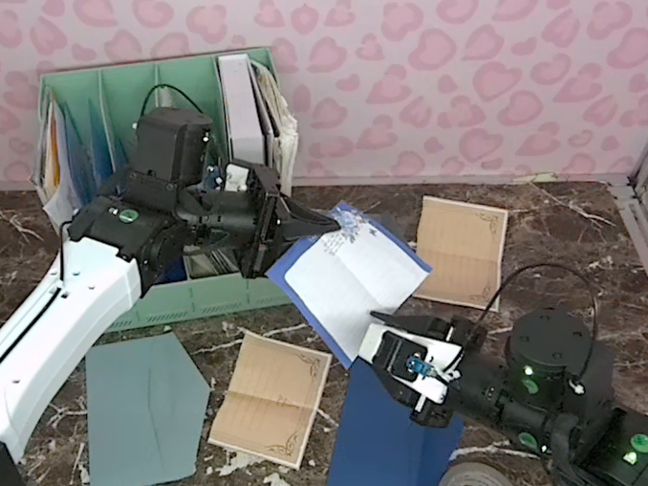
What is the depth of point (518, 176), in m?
1.276
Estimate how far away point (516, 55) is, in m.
1.090
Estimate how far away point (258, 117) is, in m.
0.956
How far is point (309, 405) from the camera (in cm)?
96.8
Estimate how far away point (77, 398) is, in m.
0.982
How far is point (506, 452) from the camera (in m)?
0.927
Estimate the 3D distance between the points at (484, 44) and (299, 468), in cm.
67.0
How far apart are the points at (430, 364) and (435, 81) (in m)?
0.669
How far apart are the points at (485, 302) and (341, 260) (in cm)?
43.6
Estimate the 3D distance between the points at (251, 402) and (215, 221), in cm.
37.4
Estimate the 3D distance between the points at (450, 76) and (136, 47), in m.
0.487
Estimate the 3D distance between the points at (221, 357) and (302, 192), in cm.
34.6
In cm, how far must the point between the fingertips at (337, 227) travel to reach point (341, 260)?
3.8
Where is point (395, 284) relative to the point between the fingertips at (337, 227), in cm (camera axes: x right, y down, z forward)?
6.0, 6.0, 0.0
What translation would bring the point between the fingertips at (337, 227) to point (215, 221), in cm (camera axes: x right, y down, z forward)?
-12.2, -0.4, -7.0
